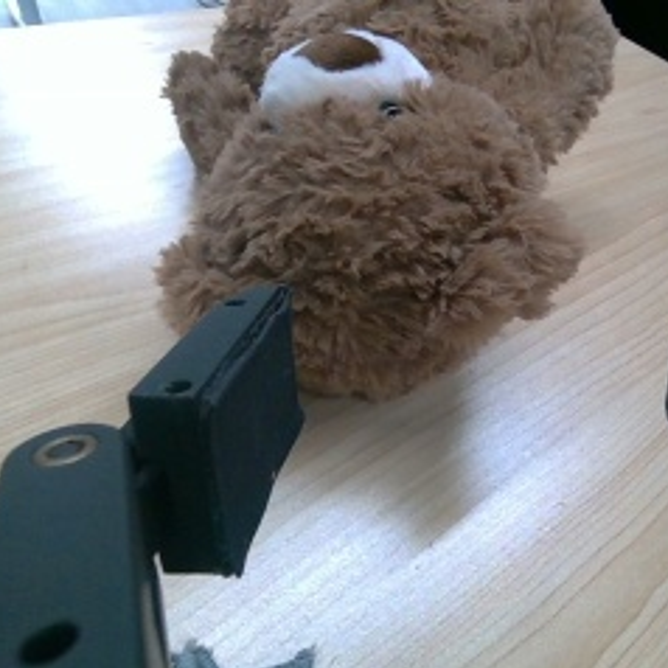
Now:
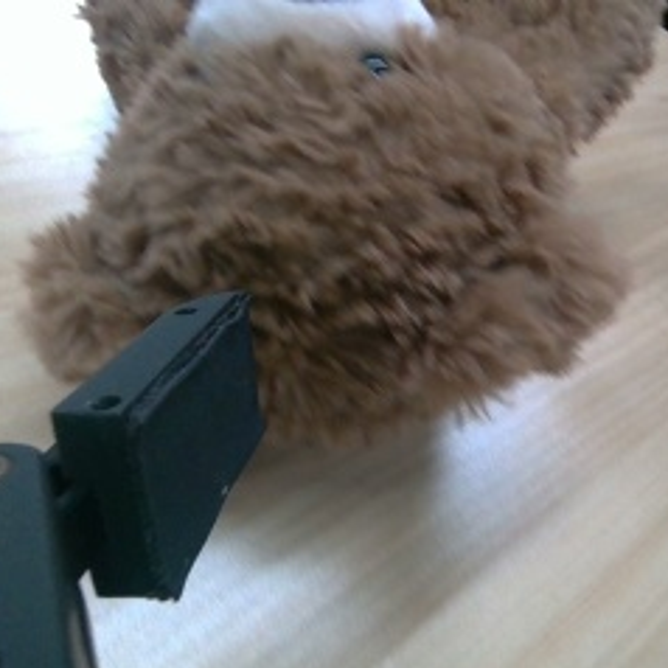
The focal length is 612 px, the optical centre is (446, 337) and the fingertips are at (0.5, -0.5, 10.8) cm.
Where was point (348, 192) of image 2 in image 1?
[379, 196]
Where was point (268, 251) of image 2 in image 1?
[327, 239]
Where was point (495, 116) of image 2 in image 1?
[476, 136]
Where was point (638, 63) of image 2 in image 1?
[599, 86]
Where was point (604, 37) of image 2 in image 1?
[568, 70]
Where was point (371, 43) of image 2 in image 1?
[387, 96]
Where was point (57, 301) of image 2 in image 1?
[187, 288]
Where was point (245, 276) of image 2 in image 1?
[313, 258]
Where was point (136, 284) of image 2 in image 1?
[239, 272]
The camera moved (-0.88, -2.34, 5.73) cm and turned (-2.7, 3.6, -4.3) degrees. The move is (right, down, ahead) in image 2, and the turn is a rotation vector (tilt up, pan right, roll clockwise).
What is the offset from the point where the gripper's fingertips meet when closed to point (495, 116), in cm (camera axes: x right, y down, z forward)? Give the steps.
Same point in image 1: (476, 136)
Lens distortion: small
Without the rotation = (476, 136) rotated by (2.7, -3.6, 4.3) degrees = (454, 105)
Parallax in x = 454 - 495 = -41 px
Pixels from centre = 454 - 446 = 8 px
Depth = (focal length * move right - pixels from centre * move ahead) / parallax = (612 * (-0.88) - 8 * 5.73) / (-41) = (-538.56 - 45.84) / (-41) = -584.4 / (-41) = 14.3 cm
Right of the camera = (x - centre x) * depth / focal length = (495 - 446) * 14.3 / 612 = 1.1 cm
Down from the camera = (y - centre y) * depth / focal length = (116 - 337) * 14.3 / 612 = -5.2 cm
Offset = (right, down, depth) - fingertips = (1.1, -5.2, 14.3) - (0.5, -0.5, 10.8) = (0.6, -4.7, 3.5) cm
Between the fingers? no
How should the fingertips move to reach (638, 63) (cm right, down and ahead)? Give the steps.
Same point in image 1: (599, 86)
Lens distortion: small
Without the rotation = (599, 86) rotated by (2.7, -3.6, 4.3) degrees = (581, 67)
Parallax in x = 581 - 638 = -57 px
Pixels from centre = 581 - 446 = 135 px
Depth = (focal length * move right - pixels from centre * move ahead) / parallax = (612 * (-0.88) - 135 * 5.73) / (-57) = (-538.56 - 773.55) / (-57) = -1312.11 / (-57) = 23.0 cm
Right of the camera = (x - centre x) * depth / focal length = (638 - 446) * 23.0 / 612 = 7.2 cm
Down from the camera = (y - centre y) * depth / focal length = (63 - 337) * 23.0 / 612 = -10.3 cm
Offset = (right, down, depth) - fingertips = (7.2, -10.3, 23.0) - (0.5, -0.5, 10.8) = (6.7, -9.8, 12.2) cm
Between the fingers? no
